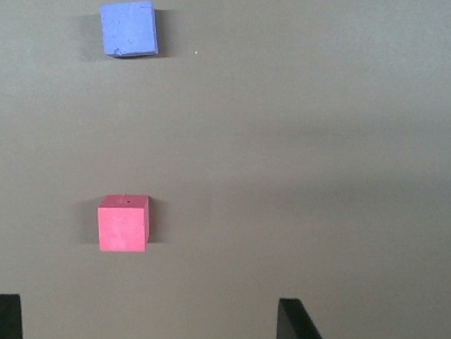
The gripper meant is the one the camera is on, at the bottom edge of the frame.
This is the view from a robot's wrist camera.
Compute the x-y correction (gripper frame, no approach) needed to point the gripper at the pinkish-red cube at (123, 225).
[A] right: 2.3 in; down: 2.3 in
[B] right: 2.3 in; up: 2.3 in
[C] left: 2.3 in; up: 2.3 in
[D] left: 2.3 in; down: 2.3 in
[D] left: 2.3 in; down: 2.3 in
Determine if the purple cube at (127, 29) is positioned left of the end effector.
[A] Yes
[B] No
[A] Yes
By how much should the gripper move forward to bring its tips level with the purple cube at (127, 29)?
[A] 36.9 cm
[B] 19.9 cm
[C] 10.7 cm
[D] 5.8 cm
[A] 36.9 cm
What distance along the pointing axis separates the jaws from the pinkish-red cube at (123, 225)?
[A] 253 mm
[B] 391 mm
[B] 391 mm
